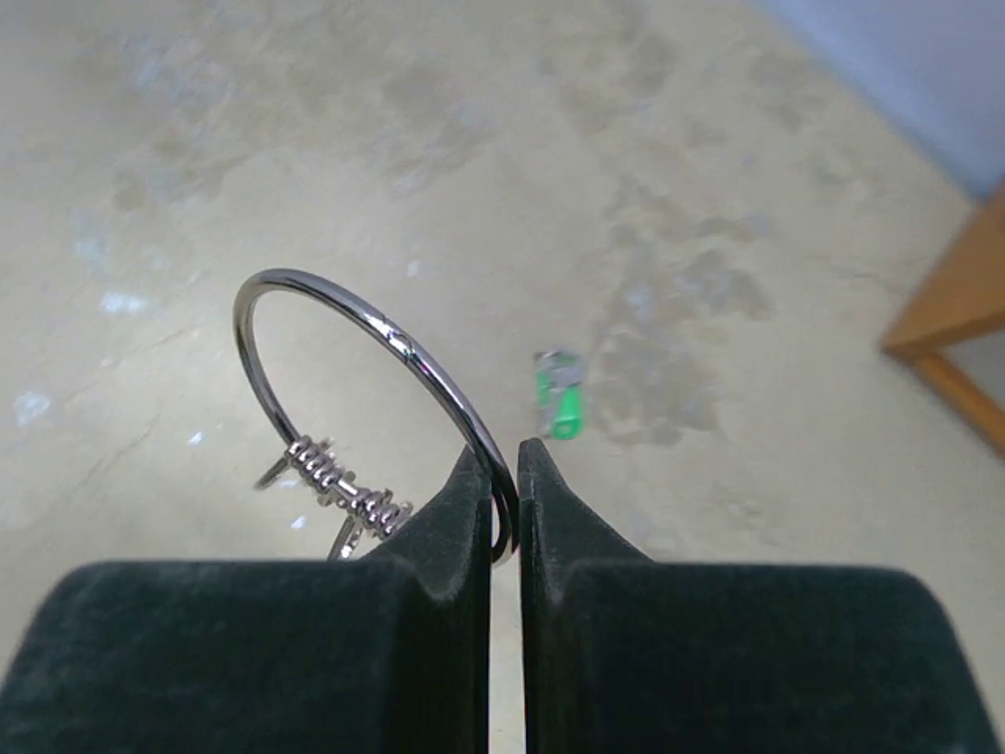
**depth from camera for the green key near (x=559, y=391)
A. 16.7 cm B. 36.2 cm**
B

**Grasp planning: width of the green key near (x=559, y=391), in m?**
0.026 m

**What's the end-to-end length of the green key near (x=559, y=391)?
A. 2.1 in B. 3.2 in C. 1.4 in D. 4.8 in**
A

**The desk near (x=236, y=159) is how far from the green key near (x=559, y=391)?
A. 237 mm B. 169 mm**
A

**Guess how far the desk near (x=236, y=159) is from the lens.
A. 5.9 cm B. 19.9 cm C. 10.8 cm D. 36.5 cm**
D

